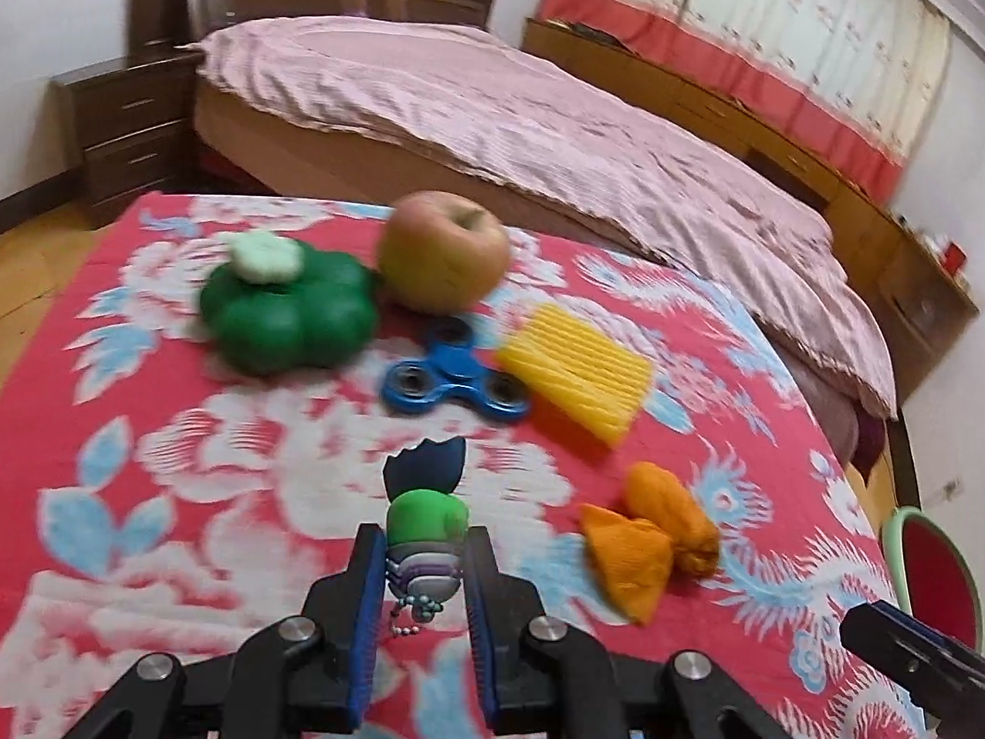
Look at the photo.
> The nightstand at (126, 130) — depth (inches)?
39.5
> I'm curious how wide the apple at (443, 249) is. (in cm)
6.6
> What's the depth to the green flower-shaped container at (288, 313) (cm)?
20.5
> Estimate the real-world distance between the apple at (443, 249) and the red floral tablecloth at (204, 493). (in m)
0.154
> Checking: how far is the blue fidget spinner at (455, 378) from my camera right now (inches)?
8.8
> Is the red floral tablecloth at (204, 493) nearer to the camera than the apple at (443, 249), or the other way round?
red floral tablecloth
